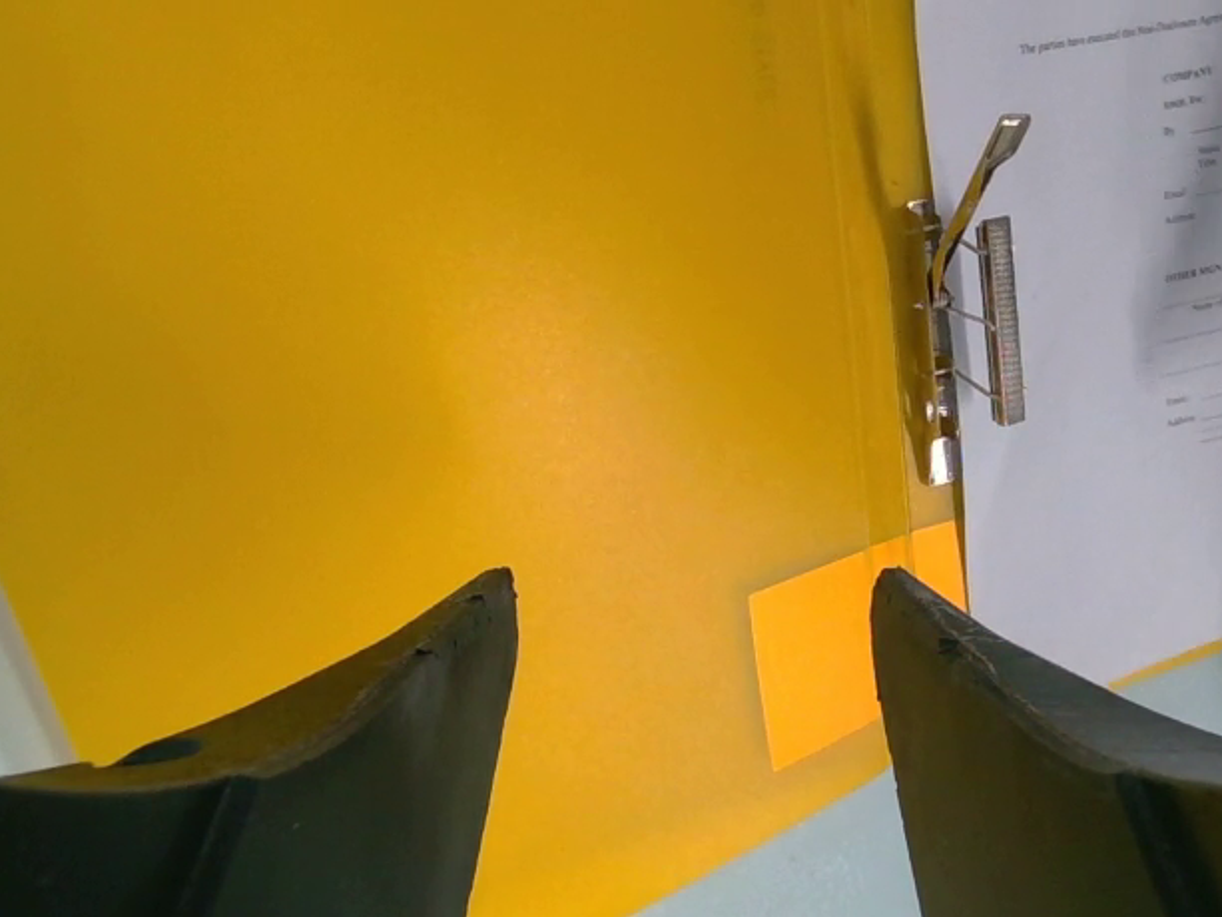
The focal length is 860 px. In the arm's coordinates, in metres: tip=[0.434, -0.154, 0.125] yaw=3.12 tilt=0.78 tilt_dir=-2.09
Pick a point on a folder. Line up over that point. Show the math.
Folder: at (349, 302)
Spot straight below the gripper: (534, 477)
Offset right in the image ~ -0.046 m
Offset up in the image ~ 0.049 m
Image right, in the arm's axes = (cos(yaw), sin(yaw)) = (cos(3.12), sin(3.12)) = (-1.000, 0.022)
Image up, in the arm's axes = (-sin(yaw), cos(yaw)) = (-0.022, -1.000)
Move = offset right * image right + offset up * image up = -0.046 * (-1.000, 0.022) + 0.049 * (-0.022, -1.000) = (0.045, -0.050) m
Target = tip + move = (0.434, -0.154) + (0.045, -0.050) = (0.479, -0.204) m
Length of the move = sqrt(0.045**2 + (-0.050)**2) = 0.067 m
Lined up before moving (within 0.02 m)? 0.067 >= 0.02, so no
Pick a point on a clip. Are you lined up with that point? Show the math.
Clip: at (1001, 323)
Spot straight below the gripper: (534, 477)
Offset right in the image ~ 0.162 m
Offset up in the image ~ 0.041 m
Image right, in the arm's axes = (cos(yaw), sin(yaw)) = (cos(3.12), sin(3.12)) = (-1.000, 0.022)
Image up, in the arm's axes = (-sin(yaw), cos(yaw)) = (-0.022, -1.000)
Move = offset right * image right + offset up * image up = 0.162 * (-1.000, 0.022) + 0.041 * (-0.022, -1.000) = (-0.163, -0.037) m
Target = tip + move = (0.434, -0.154) + (-0.163, -0.037) = (0.271, -0.191) m
Length of the move = sqrt((-0.163)**2 + (-0.037)**2) = 0.167 m
Lined up (within 0.02 m)? 0.167 >= 0.02, so no
